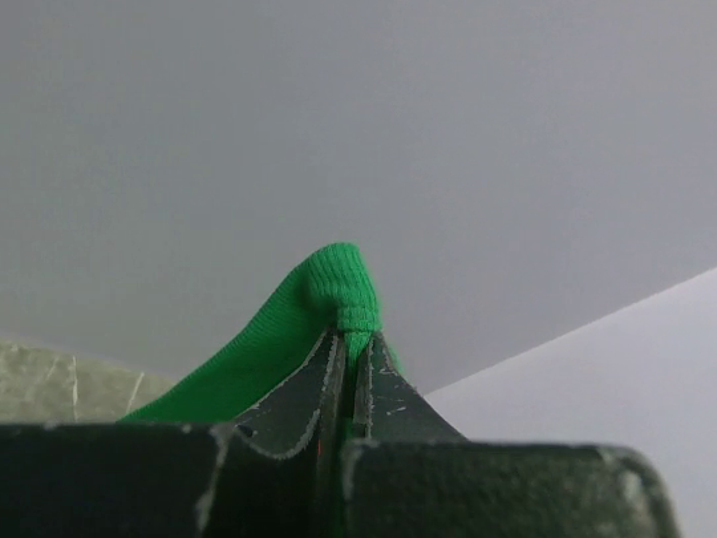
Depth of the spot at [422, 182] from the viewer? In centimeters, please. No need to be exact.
It's 52 cm away.
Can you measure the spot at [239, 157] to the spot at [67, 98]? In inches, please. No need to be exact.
About 5 in apart.
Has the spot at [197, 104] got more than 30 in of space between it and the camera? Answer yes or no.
No
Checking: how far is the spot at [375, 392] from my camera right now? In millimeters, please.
About 95 mm from the camera.
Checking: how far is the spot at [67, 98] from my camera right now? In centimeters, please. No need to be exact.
It's about 38 cm away.
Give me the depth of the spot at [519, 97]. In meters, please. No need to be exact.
The depth is 0.46 m.
